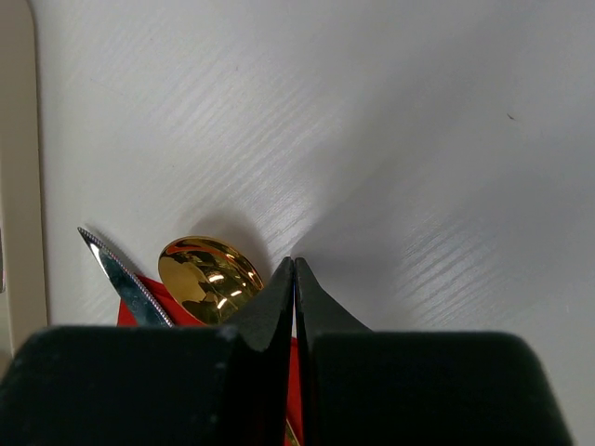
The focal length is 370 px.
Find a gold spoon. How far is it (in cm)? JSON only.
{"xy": [205, 273], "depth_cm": 14.2}
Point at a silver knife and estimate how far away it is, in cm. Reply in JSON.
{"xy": [141, 302], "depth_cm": 16.5}
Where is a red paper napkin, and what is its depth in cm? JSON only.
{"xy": [296, 418], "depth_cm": 6.6}
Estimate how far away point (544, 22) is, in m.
0.112
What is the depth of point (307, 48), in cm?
12.8
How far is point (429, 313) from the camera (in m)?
0.142
